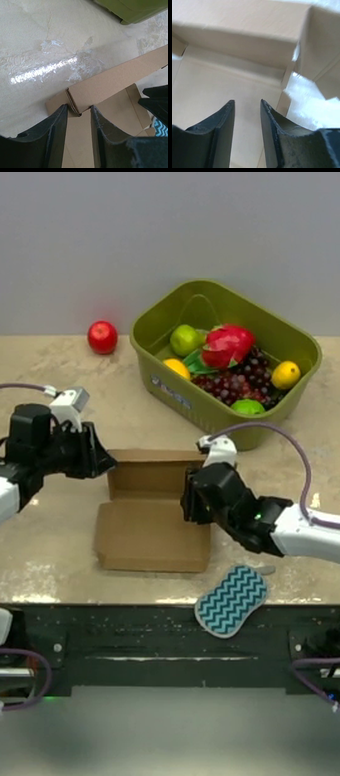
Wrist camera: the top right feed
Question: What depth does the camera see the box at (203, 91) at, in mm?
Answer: 236mm from the camera.

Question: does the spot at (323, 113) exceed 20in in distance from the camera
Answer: No

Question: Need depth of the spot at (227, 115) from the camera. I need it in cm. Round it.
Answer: Depth: 10cm.

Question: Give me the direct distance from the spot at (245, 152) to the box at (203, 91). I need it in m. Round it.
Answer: Straight line: 0.12m.

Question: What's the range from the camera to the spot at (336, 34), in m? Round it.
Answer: The camera is 0.09m from the spot at (336, 34).

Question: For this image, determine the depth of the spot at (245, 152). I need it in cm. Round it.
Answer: It's roughly 22cm from the lens.

